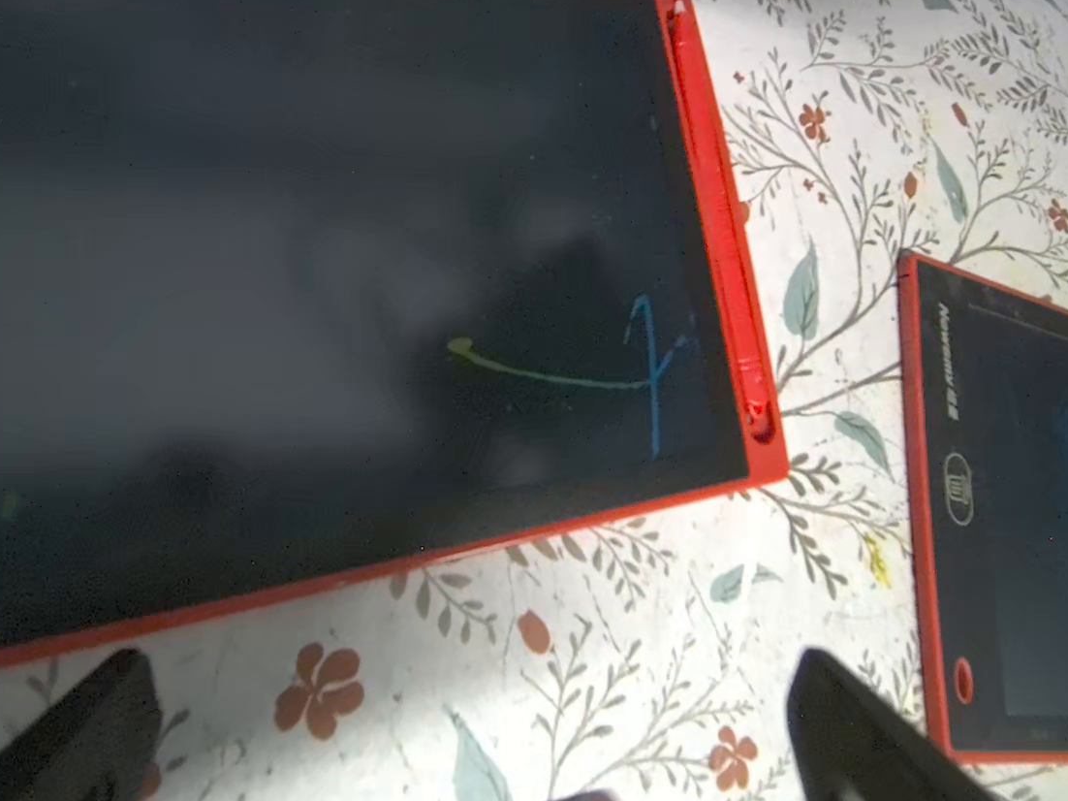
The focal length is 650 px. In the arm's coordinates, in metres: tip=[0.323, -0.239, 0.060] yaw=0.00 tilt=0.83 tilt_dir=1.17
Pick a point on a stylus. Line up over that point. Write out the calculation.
Stylus: pixel (709, 206)
Where the gripper would land: (385, 629)
Error right in the image ≈ 0.094 m
Error up in the image ≈ 0.101 m
Image right, in the arm's axes = (cos(yaw), sin(yaw)) = (cos(0.00), sin(0.00)) = (1.000, 0.000)
Image up, in the arm's axes = (-sin(yaw), cos(yaw)) = (0.000, 1.000)
Move = error right × image right + error up × image up = 0.094 × (1.000, 0.000) + 0.101 × (0.000, 1.000) = (0.094, 0.101) m
Goal = tip + move = (0.323, -0.239) + (0.094, 0.101) = (0.417, -0.138) m
Distance to move = √(0.094² + 0.101²) = 0.138 m
Already lined up (within 0.02 m)? 0.138 ≥ 0.02, so no
